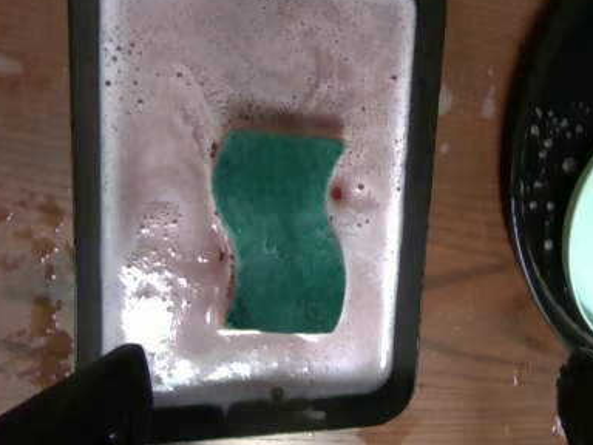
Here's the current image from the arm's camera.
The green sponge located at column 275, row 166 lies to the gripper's left.
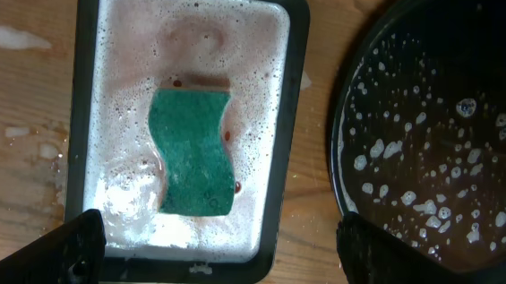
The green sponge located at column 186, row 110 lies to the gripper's left.
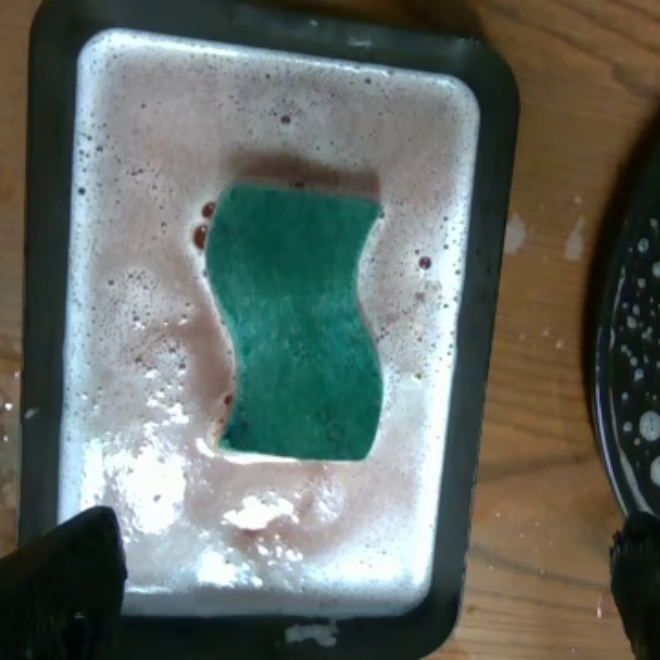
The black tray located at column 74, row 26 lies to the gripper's left.
